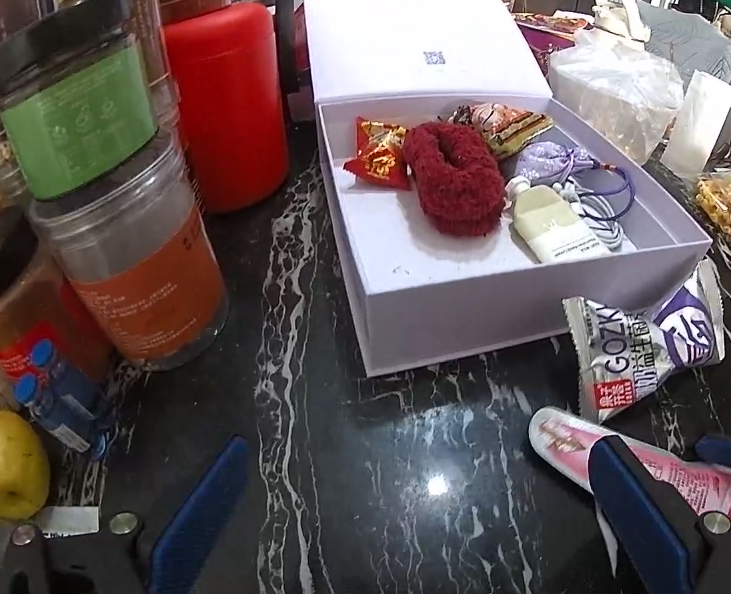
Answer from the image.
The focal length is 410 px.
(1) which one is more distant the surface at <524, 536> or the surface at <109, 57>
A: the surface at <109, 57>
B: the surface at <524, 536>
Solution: B: the surface at <524, 536>
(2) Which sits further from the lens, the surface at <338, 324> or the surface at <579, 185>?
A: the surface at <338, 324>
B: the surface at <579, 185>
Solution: B: the surface at <579, 185>
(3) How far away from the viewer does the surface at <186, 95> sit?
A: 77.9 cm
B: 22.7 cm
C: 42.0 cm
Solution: B: 22.7 cm
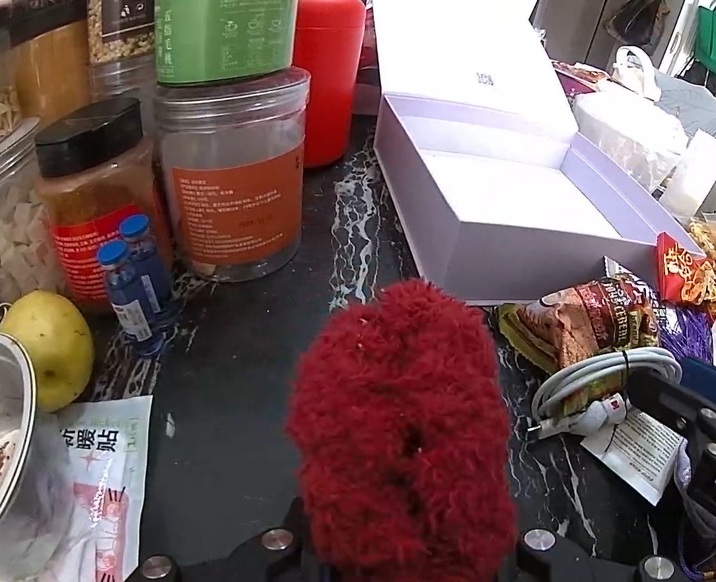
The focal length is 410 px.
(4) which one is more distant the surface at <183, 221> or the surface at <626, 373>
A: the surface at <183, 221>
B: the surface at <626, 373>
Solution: A: the surface at <183, 221>
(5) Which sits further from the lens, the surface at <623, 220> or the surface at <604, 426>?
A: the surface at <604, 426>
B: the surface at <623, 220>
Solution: B: the surface at <623, 220>
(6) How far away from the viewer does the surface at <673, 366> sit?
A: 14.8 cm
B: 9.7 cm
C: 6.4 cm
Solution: A: 14.8 cm
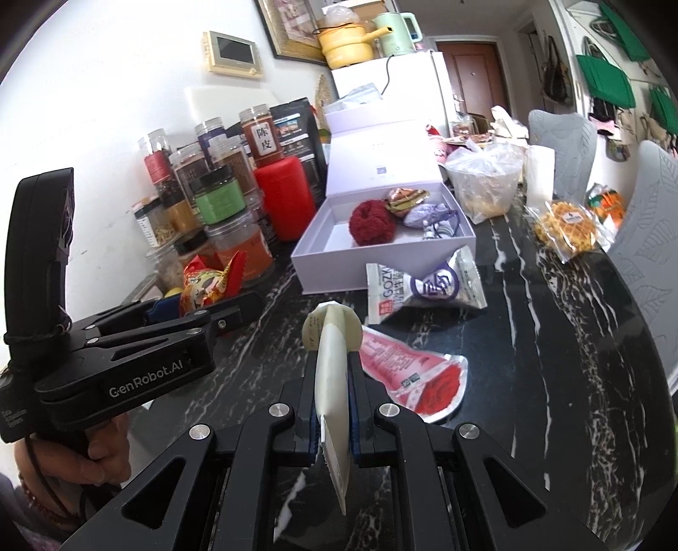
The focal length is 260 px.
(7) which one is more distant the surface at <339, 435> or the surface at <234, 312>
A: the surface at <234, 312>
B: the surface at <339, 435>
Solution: A: the surface at <234, 312>
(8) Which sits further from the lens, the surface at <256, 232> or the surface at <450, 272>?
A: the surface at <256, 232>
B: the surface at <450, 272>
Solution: A: the surface at <256, 232>
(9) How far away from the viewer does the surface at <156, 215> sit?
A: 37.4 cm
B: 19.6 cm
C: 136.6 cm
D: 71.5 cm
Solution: A: 37.4 cm
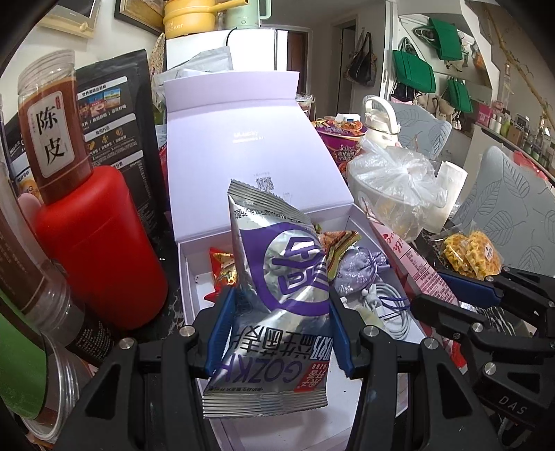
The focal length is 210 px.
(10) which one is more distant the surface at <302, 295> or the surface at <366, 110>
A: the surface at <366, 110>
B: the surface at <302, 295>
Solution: A: the surface at <366, 110>
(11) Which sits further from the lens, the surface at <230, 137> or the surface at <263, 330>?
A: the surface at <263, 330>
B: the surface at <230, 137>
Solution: B: the surface at <230, 137>
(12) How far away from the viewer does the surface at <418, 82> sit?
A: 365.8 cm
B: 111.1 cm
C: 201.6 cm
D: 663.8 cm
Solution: B: 111.1 cm
